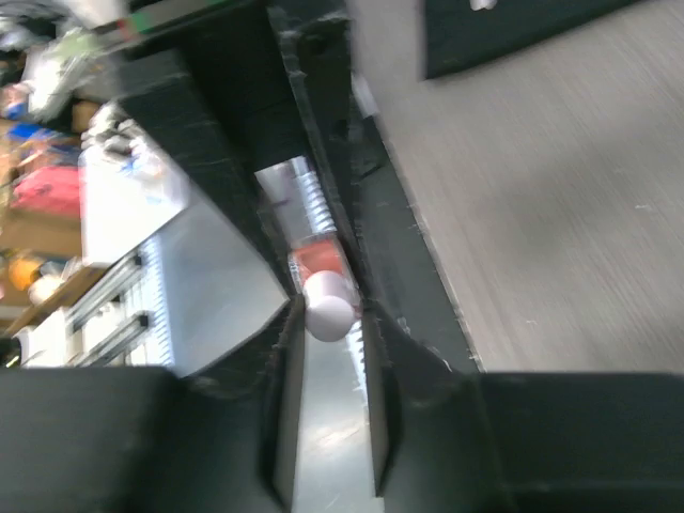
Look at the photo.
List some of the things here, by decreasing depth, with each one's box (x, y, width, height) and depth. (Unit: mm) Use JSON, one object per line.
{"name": "orange object", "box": [9, 254, 36, 37], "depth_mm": 2676}
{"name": "red bag", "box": [12, 167, 68, 51], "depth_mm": 2351}
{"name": "cardboard box", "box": [0, 205, 82, 55], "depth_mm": 2179}
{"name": "cardboard box", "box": [73, 100, 27, 34], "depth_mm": 1431}
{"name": "orange object", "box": [292, 239, 56, 45], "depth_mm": 157}

